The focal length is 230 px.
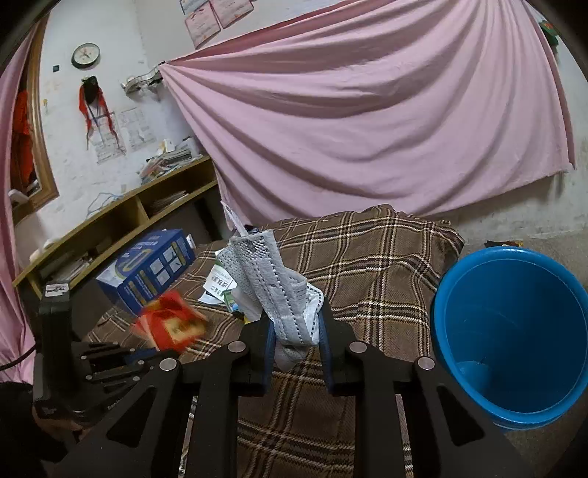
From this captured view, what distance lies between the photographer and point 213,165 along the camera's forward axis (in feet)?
3.373

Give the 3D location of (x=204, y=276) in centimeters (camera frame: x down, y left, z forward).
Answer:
(5.6, 15.8, 38.6)

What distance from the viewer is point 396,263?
0.220m

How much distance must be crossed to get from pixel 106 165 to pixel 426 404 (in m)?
1.333

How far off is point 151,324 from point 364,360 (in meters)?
0.226

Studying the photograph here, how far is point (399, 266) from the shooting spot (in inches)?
8.49

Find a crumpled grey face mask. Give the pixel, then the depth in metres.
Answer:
(265, 272), 0.097 metres

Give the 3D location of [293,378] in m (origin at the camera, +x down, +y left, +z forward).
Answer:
(0.104, -0.001, 0.155)

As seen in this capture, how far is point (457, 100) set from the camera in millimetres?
541

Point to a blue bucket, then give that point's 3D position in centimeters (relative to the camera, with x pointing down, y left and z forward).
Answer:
[437,305], at (6.6, -16.0, 20.4)

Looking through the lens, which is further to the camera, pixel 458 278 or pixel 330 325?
pixel 458 278

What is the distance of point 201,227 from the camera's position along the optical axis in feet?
4.595

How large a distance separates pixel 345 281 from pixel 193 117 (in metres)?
1.097

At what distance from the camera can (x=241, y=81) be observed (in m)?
0.798

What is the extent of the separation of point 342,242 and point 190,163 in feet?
2.907

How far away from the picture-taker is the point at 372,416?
45mm

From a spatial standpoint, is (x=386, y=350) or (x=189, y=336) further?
(x=189, y=336)

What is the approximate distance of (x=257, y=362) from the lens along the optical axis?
7.3 centimetres

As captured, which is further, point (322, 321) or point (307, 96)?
point (307, 96)
